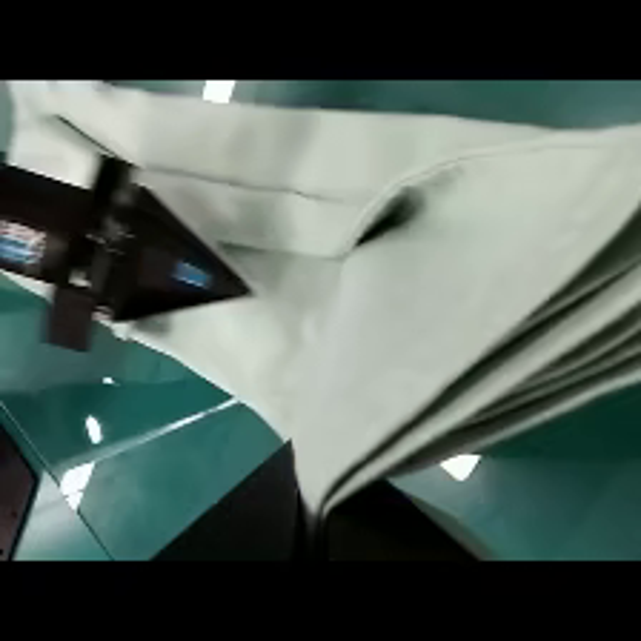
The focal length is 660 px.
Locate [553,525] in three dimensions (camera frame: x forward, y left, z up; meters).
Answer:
(0.324, -0.136, -0.083)

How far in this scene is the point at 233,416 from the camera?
1.543ft

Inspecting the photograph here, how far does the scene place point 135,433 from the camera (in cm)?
55.0

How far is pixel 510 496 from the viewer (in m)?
0.339

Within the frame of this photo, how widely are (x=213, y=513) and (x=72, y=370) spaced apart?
518mm

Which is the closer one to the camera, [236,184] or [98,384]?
[236,184]

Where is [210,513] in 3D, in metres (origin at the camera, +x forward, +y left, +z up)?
(0.121, 0.013, -0.029)

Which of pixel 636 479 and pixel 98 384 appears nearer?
pixel 636 479

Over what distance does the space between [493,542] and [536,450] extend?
56 millimetres

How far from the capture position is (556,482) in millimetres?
322

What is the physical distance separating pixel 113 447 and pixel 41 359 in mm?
135

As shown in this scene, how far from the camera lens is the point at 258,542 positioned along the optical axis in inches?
4.29

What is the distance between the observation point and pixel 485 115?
1.081ft

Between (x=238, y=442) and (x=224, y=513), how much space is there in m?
0.351

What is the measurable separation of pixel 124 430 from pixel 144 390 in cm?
4.8

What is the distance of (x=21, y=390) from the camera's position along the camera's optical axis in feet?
2.211

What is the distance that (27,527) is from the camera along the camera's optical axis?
2.257 ft

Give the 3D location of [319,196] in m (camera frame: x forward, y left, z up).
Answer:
(0.365, -0.023, 0.089)

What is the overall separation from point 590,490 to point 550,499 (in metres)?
0.020

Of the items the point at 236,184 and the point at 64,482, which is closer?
the point at 236,184

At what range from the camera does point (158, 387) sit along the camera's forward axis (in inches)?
20.66
